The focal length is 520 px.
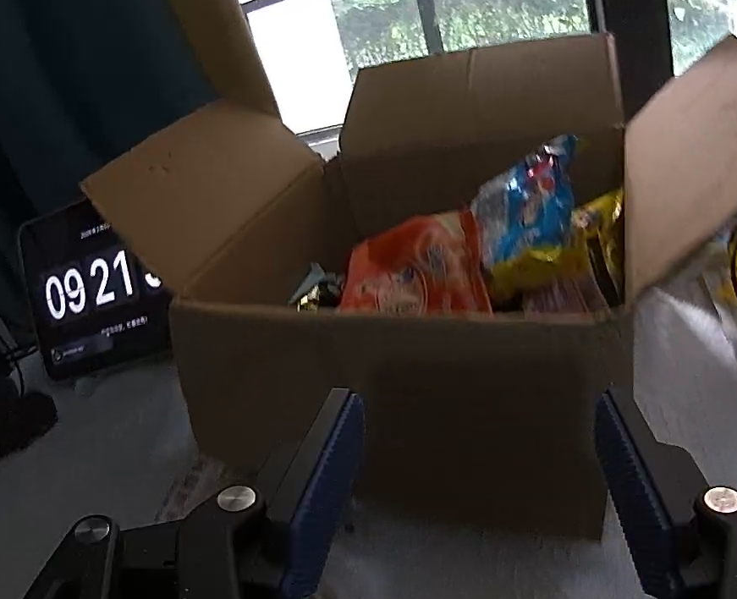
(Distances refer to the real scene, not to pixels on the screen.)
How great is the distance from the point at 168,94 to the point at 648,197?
0.410 meters

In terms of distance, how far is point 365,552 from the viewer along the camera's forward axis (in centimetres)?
28.2

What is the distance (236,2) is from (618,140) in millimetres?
353

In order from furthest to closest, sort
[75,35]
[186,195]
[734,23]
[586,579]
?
[734,23], [75,35], [186,195], [586,579]

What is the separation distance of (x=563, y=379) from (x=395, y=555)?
149mm

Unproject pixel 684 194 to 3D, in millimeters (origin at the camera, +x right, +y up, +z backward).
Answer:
(146, 49, -208)

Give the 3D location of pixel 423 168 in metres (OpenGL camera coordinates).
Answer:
(0.047, 0.115, -0.449)

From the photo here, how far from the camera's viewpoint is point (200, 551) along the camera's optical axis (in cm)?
7.0

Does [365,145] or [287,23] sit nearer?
[365,145]

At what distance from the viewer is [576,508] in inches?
8.67

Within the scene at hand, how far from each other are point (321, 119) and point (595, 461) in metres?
2.020

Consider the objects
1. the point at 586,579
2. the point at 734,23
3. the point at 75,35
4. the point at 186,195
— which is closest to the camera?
the point at 586,579

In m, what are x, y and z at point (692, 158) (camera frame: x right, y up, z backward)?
(0.162, 0.071, -0.220)

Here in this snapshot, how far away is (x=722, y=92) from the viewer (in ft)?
0.750

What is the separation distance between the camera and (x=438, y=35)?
5.643 ft

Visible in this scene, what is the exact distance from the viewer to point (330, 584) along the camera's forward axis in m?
0.270

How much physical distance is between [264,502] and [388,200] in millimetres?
420

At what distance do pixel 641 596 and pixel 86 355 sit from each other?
1.756 ft

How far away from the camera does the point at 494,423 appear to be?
0.227 metres

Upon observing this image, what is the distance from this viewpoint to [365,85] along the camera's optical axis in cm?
49.8

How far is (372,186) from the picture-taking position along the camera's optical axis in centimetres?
48.0

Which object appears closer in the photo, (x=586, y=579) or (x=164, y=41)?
(x=586, y=579)

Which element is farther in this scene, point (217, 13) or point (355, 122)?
point (355, 122)
